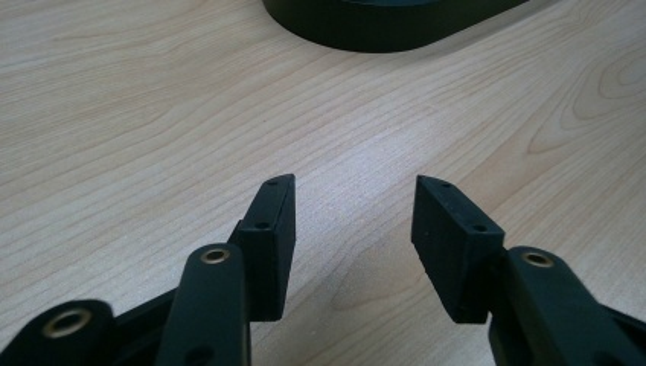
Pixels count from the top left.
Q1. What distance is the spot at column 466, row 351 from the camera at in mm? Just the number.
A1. 117

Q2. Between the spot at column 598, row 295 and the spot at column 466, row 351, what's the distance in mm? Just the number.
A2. 61

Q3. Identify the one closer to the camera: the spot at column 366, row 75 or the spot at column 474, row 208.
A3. spot at column 474, row 208

